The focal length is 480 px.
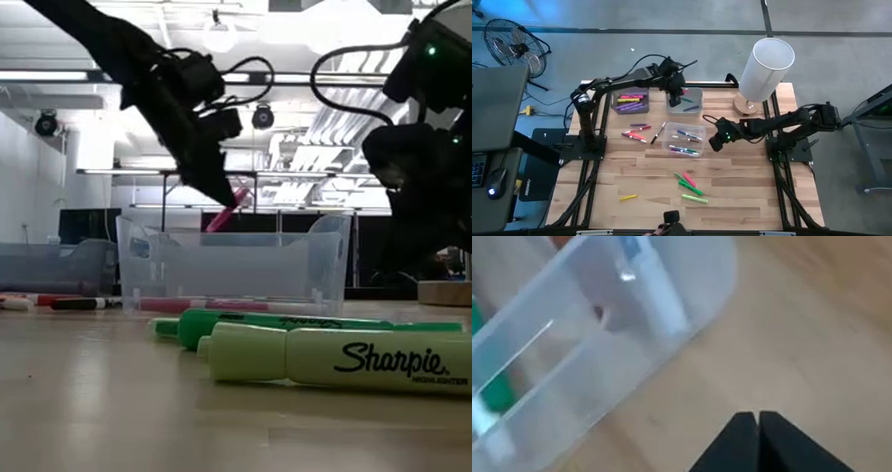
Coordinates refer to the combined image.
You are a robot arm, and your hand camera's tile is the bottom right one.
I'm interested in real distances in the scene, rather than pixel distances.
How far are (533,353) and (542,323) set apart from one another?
3.75 inches

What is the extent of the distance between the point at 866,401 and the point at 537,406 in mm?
115

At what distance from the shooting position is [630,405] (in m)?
0.166

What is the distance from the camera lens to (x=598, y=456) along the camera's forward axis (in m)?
0.167

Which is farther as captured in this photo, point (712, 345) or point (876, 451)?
point (712, 345)

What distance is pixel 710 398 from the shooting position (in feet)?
0.506

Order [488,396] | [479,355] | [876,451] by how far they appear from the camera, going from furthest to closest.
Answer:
[488,396], [876,451], [479,355]

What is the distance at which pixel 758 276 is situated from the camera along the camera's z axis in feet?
0.506

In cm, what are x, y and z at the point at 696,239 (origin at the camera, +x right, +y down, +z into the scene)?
(0.5, -3.9, 16.3)

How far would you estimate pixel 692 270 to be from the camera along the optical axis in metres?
0.161

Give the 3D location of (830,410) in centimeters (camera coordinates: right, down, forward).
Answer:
(4.4, 1.7, 13.8)

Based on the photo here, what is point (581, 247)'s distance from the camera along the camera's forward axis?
3.31 inches

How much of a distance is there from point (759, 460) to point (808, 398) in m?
0.063

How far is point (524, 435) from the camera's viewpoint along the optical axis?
18.0 cm

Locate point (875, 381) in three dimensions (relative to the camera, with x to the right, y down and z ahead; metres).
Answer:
(0.056, 0.008, 0.135)

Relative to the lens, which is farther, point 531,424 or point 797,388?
point 531,424

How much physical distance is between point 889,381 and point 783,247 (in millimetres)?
54

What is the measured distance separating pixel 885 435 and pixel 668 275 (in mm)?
85

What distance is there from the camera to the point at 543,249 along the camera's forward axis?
0.629 feet

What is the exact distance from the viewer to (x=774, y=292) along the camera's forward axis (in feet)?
0.496

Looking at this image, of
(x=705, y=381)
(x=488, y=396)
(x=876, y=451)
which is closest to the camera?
(x=876, y=451)

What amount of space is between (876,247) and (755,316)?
42 millimetres

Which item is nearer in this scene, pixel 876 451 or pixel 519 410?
pixel 876 451
